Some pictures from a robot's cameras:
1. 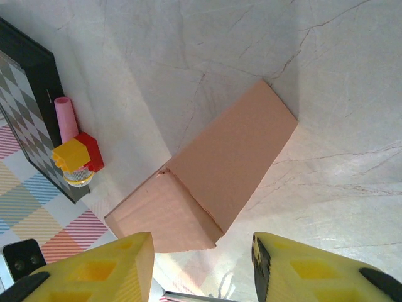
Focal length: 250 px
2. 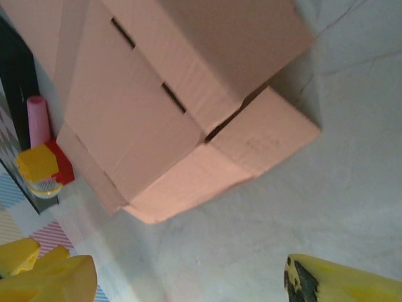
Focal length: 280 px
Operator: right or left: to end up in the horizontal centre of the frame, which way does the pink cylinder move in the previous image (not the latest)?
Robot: right
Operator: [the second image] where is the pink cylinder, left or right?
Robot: left
